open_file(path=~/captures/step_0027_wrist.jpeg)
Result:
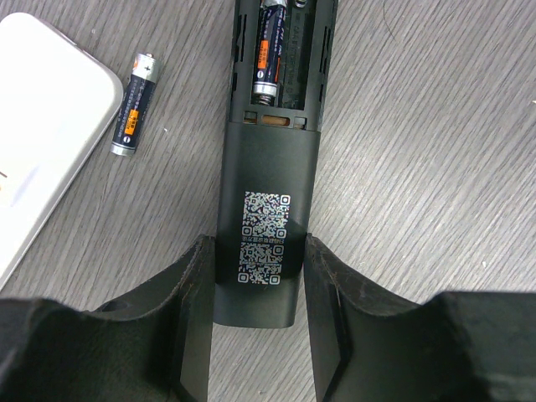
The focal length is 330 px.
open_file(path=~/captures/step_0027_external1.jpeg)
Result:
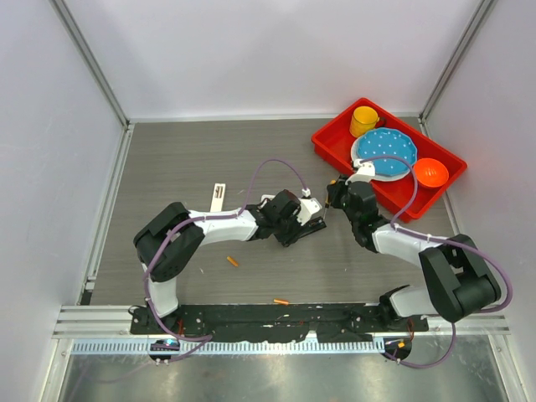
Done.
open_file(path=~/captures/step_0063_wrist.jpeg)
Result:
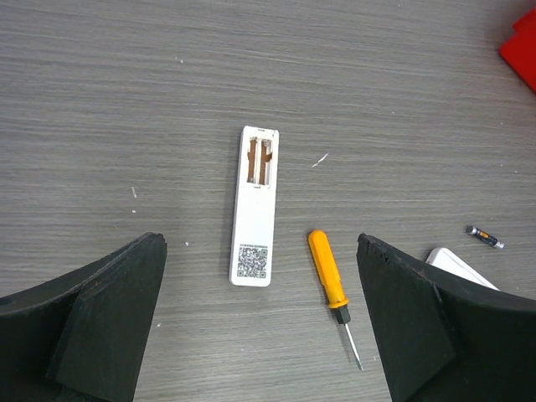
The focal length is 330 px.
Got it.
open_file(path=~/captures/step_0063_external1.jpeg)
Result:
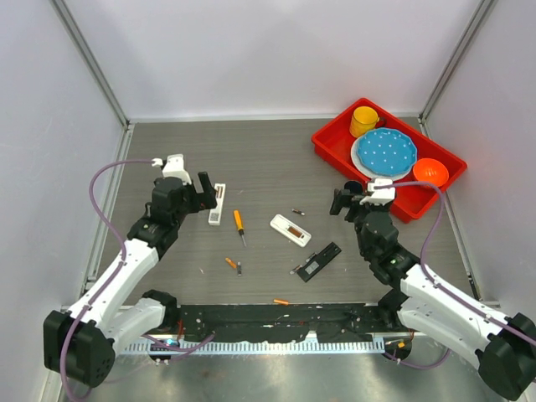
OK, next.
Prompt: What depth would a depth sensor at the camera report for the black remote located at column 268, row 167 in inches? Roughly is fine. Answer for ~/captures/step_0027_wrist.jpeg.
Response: approximately 5 inches

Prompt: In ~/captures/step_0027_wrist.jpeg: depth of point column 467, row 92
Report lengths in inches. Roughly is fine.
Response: approximately 6 inches

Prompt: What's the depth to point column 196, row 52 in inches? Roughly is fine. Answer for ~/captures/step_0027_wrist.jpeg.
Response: approximately 5 inches

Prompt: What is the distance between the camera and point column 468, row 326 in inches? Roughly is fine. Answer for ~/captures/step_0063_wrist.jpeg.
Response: approximately 3 inches

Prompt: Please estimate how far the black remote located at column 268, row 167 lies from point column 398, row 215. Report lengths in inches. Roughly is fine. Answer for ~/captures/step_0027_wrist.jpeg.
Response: approximately 3 inches

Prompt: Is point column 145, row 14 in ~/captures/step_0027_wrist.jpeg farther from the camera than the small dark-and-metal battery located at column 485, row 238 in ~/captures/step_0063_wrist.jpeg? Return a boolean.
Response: false

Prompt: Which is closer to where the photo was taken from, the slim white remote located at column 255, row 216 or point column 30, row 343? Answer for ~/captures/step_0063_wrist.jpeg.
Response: point column 30, row 343

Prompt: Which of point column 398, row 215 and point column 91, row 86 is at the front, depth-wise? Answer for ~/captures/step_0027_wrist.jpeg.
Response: point column 91, row 86

